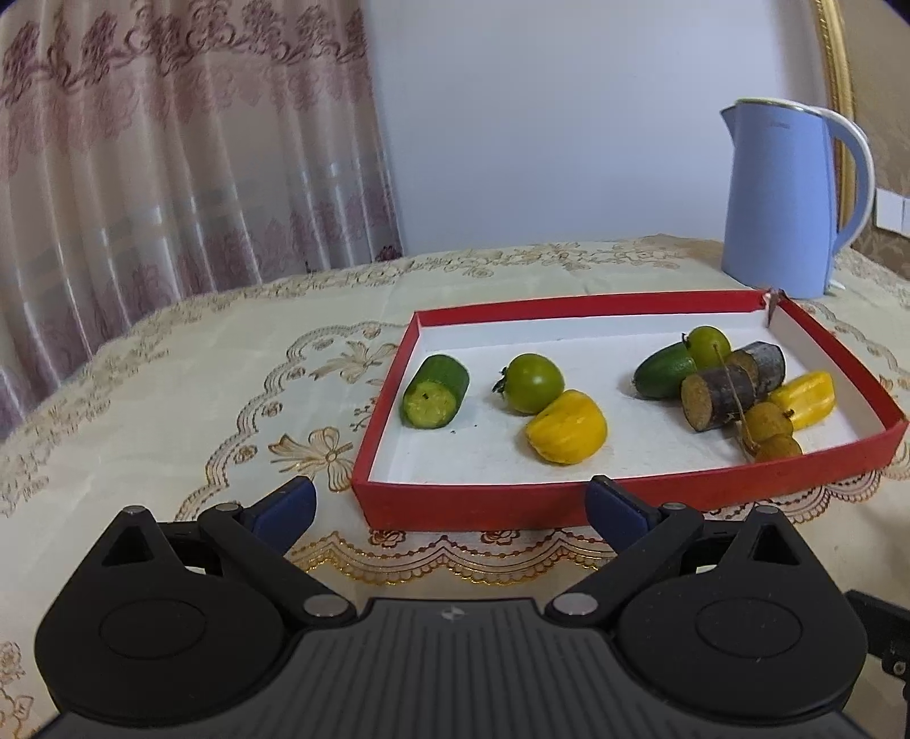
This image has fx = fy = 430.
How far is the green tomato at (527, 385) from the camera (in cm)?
24.3
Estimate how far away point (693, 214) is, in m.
0.917
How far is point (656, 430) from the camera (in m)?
0.222
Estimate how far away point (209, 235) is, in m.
0.815
